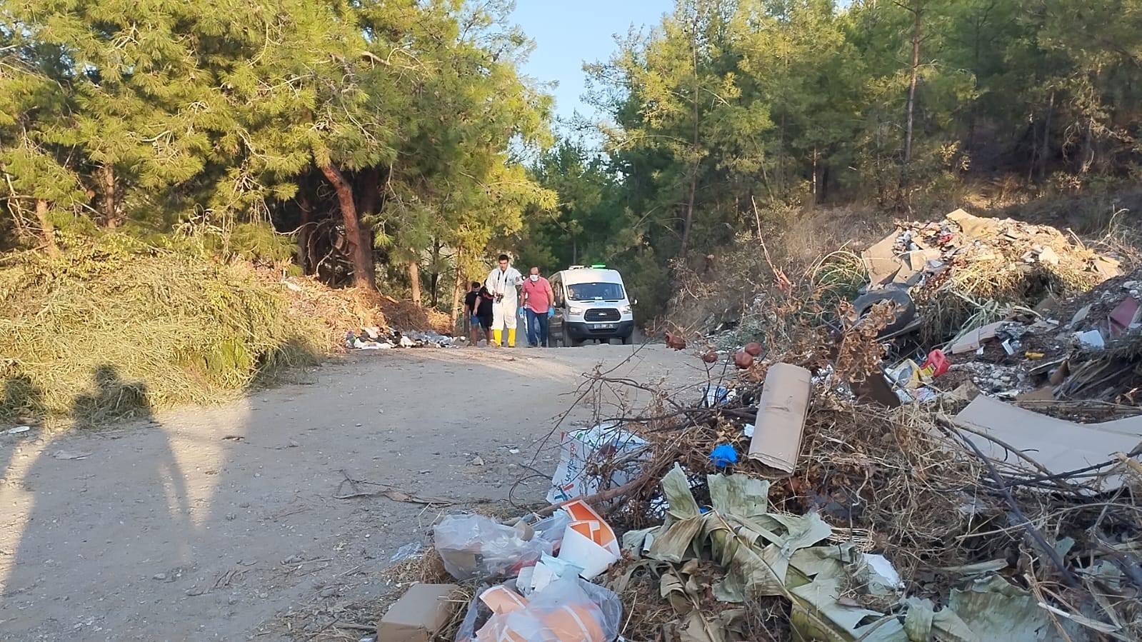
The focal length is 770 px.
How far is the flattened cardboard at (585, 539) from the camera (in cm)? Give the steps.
Endpoints: (583, 500), (583, 577)
Physical size ≈ 31.6 cm
Size in pixels = 577 - 500 = 77 px
Depth = focal length * physical size / size in pixels = 770 * 31.6 / 77 = 316.0 cm
